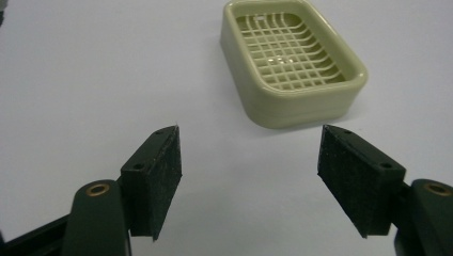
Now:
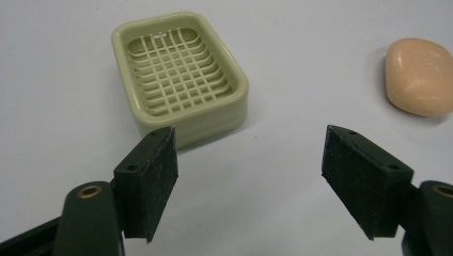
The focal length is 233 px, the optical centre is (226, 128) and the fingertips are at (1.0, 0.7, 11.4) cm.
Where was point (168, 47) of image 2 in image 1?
[271, 29]
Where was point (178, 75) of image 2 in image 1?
[285, 56]
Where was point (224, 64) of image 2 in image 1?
[336, 51]
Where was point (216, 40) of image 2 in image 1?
[326, 27]
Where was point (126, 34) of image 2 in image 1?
[237, 9]
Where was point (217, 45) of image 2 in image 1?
[328, 32]
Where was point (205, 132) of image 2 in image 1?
[311, 115]
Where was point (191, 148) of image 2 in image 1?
[292, 130]
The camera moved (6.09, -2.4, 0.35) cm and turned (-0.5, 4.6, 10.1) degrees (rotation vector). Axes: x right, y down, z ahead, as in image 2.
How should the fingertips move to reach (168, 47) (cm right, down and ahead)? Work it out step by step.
Same point in image 1: (271, 29)
Lens distortion: small
With the camera's turn undone = (271, 29) rotated by (0.5, -4.6, -10.1) degrees = (234, 23)
Shift in x = 234 - 168 = 66 px
Pixels from centre = 234 - 226 = 8 px
Depth = (focal length × move right - pixels from centre × move ahead) / shift = (233 × 6.09 - 8 × 0.35) / 66 = (1418.97 - 2.8) / 66 = 1416.17 / 66 = 21.5 cm
Right of the camera = (x - centre x) × depth / focal length = (168 - 226) × 21.5 / 233 = -5.4 cm
Down from the camera = (y - centre y) × depth / focal length = (47 - 128) × 21.5 / 233 = -7.5 cm
Offset = (right, down, depth) - fingertips = (-5.4, -7.5, 21.5) - (1.0, 0.7, 11.4) = (-6.4, -8.2, 10.1) cm
Would the fingertips close on that exact spot? no
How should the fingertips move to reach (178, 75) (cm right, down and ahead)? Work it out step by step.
Same point in image 1: (285, 56)
Lens distortion: small
With the camera's turn undone = (285, 56) rotated by (0.5, -4.6, -10.1) degrees = (252, 47)
Shift in x = 252 - 178 = 74 px
Pixels from centre = 252 - 226 = 26 px
Depth = (focal length × move right - pixels from centre × move ahead) / shift = (233 × 6.09 - 26 × 0.35) / 74 = (1418.97 - 9.1) / 74 = 1409.87 / 74 = 19.1 cm
Right of the camera = (x - centre x) × depth / focal length = (178 - 226) × 19.1 / 233 = -3.9 cm
Down from the camera = (y - centre y) × depth / focal length = (75 - 128) × 19.1 / 233 = -4.3 cm
Offset = (right, down, depth) - fingertips = (-3.9, -4.3, 19.1) - (1.0, 0.7, 11.4) = (-4.9, -5.0, 7.7) cm
Would the fingertips close on that exact spot? no
